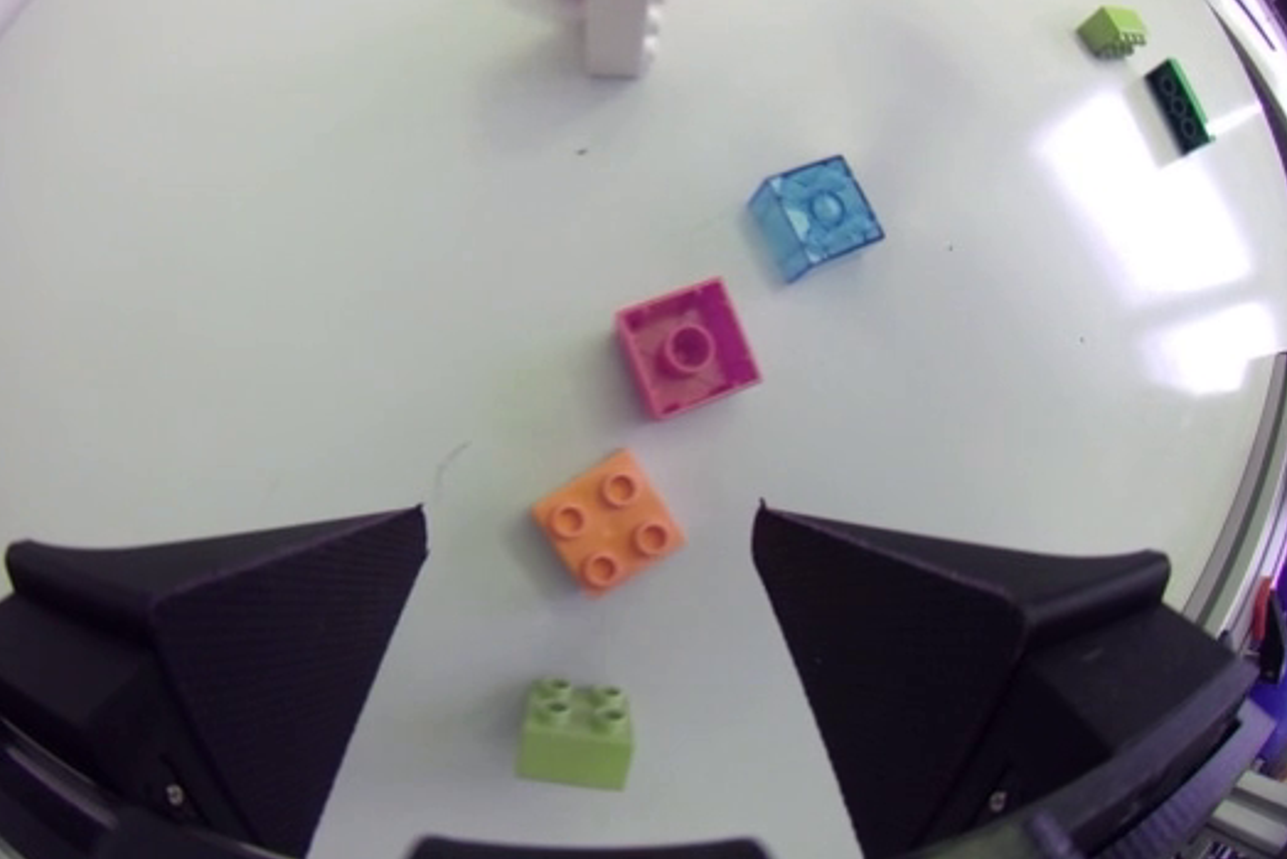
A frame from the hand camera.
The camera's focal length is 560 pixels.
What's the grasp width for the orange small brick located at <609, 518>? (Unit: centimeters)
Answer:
It's about 3.4 cm across.
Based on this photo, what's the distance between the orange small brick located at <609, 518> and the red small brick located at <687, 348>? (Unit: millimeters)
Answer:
approx 52 mm
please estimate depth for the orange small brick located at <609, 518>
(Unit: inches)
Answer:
The camera is 6.0 in from the orange small brick located at <609, 518>.
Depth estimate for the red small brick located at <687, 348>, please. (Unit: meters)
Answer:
The red small brick located at <687, 348> sits about 0.153 m away.
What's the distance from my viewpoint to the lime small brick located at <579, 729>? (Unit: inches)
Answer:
Looks like 5.2 in.
